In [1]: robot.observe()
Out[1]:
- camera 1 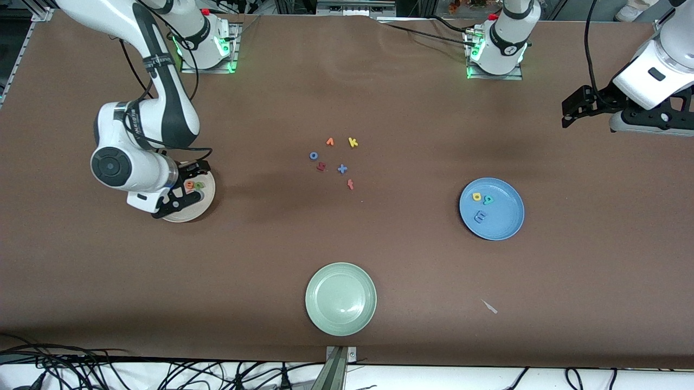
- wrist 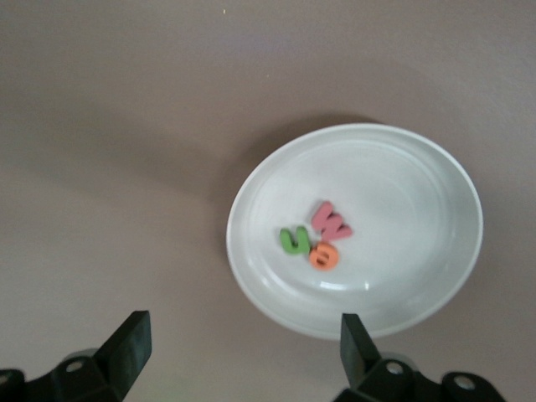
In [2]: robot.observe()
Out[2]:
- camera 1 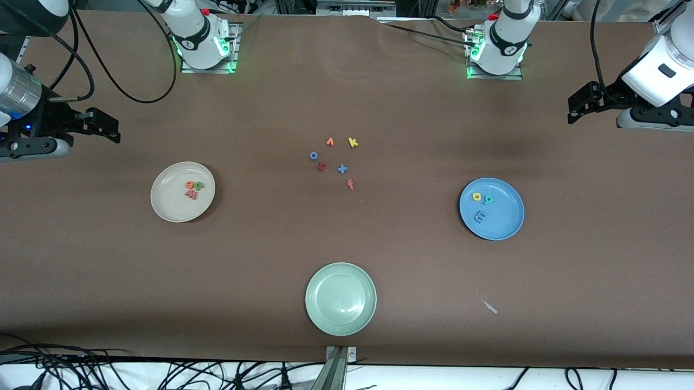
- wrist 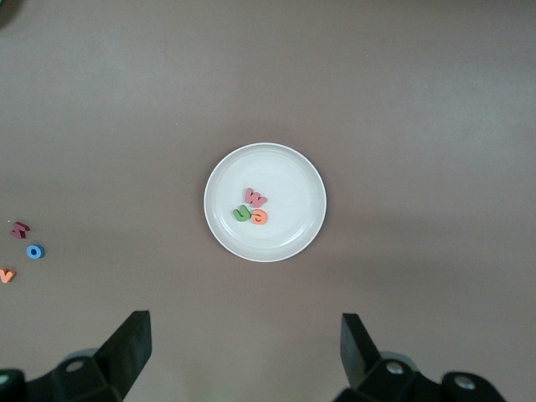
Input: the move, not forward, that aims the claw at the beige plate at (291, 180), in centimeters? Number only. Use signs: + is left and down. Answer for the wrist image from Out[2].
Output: -5.0, -5.2
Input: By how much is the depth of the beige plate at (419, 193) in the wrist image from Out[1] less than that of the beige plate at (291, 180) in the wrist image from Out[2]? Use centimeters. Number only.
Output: 28.4
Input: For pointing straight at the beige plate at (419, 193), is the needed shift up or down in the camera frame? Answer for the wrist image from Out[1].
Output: up
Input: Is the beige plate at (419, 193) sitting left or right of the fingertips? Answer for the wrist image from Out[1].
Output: right
